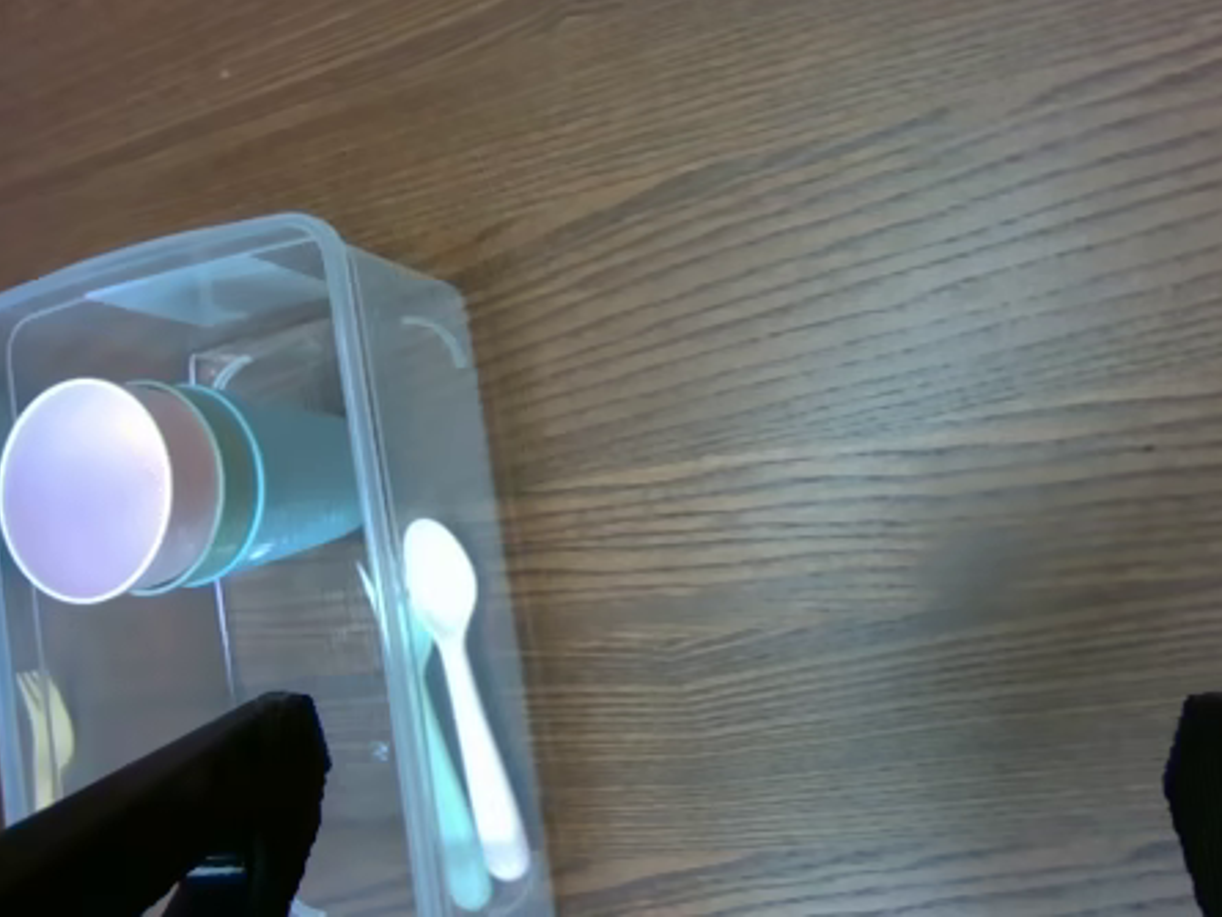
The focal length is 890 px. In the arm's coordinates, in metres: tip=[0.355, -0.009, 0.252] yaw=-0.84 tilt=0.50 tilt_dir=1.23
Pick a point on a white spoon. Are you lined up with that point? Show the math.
White spoon: pixel (440, 569)
Going straight down, the gripper lands at: (907, 517)
Offset right in the image ~ -0.207 m
Offset up in the image ~ -0.030 m
Image right, in the arm's axes = (cos(yaw), sin(yaw)) = (cos(-0.84), sin(-0.84)) = (0.667, -0.745)
Image up, in the arm's axes = (-sin(yaw), cos(yaw)) = (0.745, 0.667)
Move = offset right * image right + offset up * image up = -0.207 * (0.667, -0.745) + (-0.030) * (0.745, 0.667) = (-0.160, 0.134) m
Target = tip + move = (0.355, -0.009) + (-0.160, 0.134) = (0.195, 0.125) m
Length of the move = sqrt((-0.160)**2 + 0.134**2) = 0.209 m
Lined up (within 0.02 m)? 0.209 >= 0.02, so no
